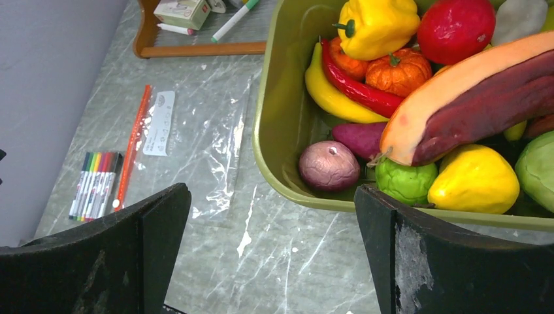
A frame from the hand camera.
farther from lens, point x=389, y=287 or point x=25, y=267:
Point x=389, y=287
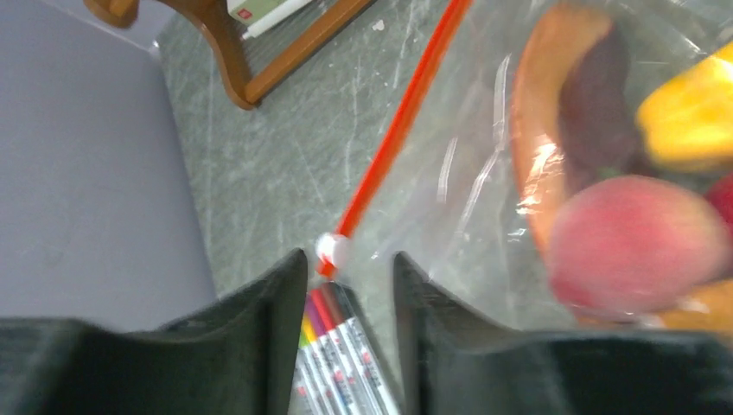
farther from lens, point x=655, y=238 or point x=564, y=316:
Point x=564, y=316
